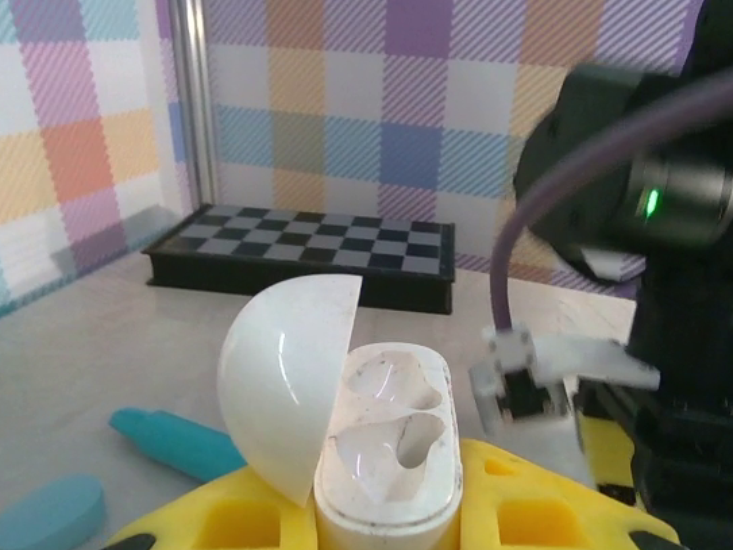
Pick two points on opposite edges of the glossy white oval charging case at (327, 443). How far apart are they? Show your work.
True size ≈ 2.8 cm
Endpoints: (243, 455), (456, 427)
Apparent size = √((456 − 243)² + (455 − 427)²) = 215 px
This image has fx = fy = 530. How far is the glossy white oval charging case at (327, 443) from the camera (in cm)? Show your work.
Distance = focal length × true size / apparent size = 530 × 2.8 / 215 = 6.9 cm
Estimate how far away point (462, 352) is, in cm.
52.4
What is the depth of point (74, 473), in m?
0.366
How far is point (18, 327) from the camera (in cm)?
52.6
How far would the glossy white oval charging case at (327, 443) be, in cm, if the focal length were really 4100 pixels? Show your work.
Distance = focal length × true size / apparent size = 4100 × 2.8 / 215 = 53.4 cm
